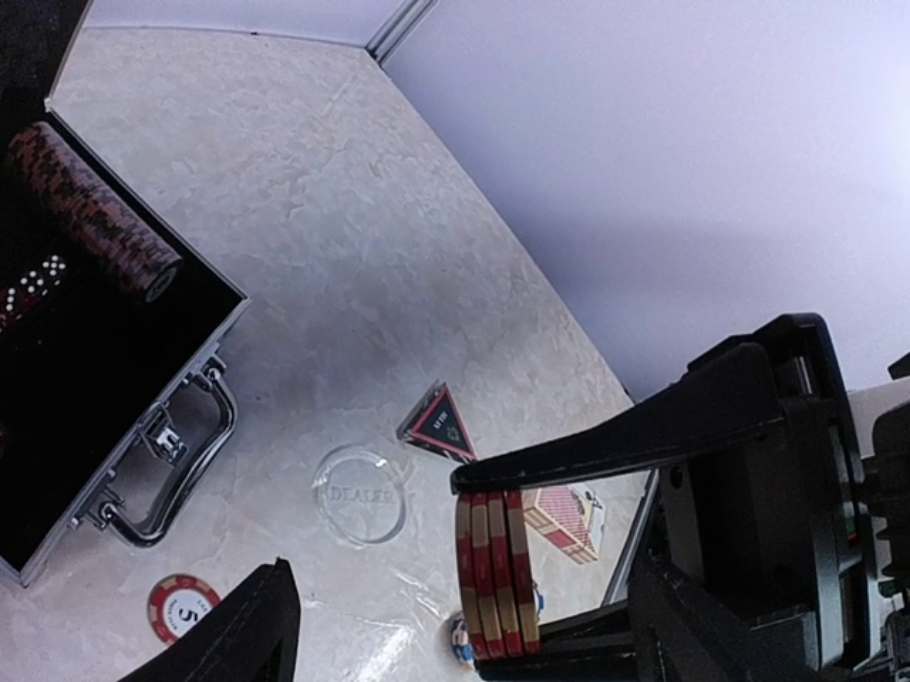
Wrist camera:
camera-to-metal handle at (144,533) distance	194 millimeters
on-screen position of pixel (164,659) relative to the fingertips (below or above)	below
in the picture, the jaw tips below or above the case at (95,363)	below
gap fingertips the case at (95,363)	231 millimeters
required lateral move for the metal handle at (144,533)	left
